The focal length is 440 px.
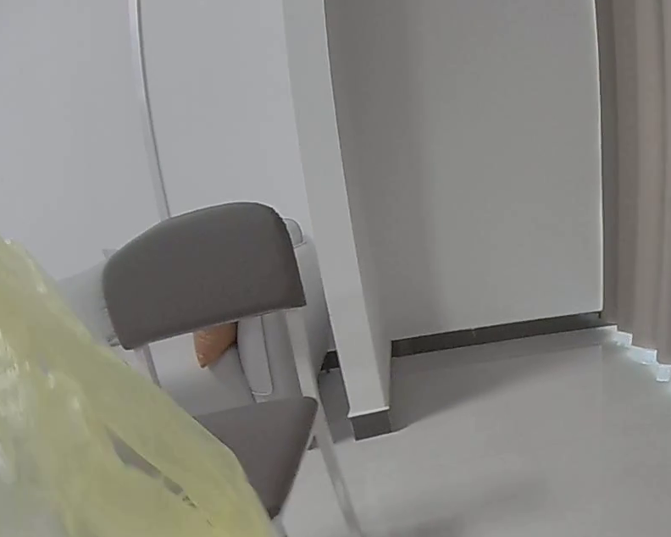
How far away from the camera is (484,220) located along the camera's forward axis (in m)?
1.987

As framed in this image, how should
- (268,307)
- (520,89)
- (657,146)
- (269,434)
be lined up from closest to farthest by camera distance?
(269,434) → (268,307) → (657,146) → (520,89)

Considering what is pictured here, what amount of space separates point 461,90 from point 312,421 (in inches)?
65.46

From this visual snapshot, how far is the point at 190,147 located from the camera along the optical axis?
2162 mm

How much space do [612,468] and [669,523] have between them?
0.257 m

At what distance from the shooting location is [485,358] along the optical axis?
1.894 meters

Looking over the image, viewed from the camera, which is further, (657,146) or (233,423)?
(657,146)

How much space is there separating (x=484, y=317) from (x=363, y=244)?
777 millimetres

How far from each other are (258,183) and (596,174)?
1.539m

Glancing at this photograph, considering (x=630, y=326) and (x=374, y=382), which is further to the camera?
(x=630, y=326)

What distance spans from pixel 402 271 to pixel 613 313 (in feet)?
3.446

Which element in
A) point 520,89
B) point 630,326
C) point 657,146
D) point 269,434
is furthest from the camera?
point 520,89

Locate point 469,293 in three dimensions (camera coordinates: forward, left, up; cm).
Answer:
(205.5, -62.3, -10.2)

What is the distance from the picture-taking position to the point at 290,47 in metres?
1.316

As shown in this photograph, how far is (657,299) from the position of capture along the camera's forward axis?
56.10 inches

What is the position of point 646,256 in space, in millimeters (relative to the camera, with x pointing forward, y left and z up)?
(1491, -1194, 124)

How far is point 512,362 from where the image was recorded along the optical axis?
1786 mm

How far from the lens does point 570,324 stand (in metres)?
2.009

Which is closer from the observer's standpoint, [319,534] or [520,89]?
[319,534]

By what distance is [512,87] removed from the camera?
6.228 feet

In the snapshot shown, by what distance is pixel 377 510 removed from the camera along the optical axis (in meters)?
1.055

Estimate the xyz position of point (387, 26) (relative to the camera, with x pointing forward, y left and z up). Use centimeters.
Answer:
(192.3, -15.9, 104.8)

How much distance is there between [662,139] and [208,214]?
4.897 ft
